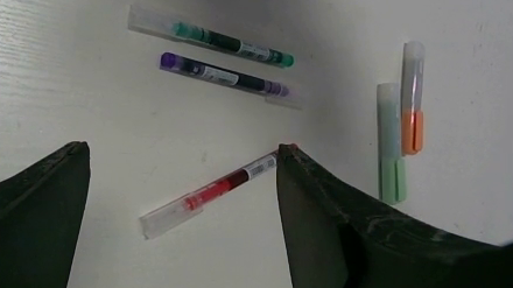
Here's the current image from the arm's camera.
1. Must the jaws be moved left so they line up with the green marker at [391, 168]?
no
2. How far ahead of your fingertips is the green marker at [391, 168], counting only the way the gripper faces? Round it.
15 centimetres
